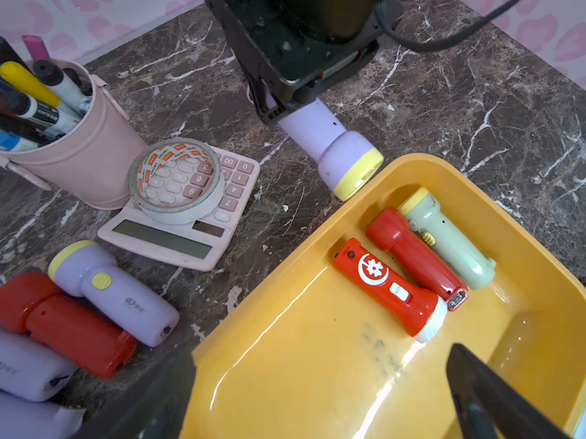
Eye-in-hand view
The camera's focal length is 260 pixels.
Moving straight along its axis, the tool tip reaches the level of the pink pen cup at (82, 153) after 161 mm.
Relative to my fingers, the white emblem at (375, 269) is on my right.
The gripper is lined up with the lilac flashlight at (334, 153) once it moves 10 mm to the right and 33 mm up.
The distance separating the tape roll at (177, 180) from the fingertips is 276 mm.
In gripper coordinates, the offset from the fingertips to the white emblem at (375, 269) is 56 mm to the right, 89 mm down and 153 mm forward.
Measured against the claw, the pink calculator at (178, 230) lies left.
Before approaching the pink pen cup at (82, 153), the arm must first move 206 mm to the left and 24 mm up.
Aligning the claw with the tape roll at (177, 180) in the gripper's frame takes 164 mm to the left and 23 mm down.
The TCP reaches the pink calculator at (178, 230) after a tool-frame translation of 148 mm to the left, 58 mm down and 174 mm forward.
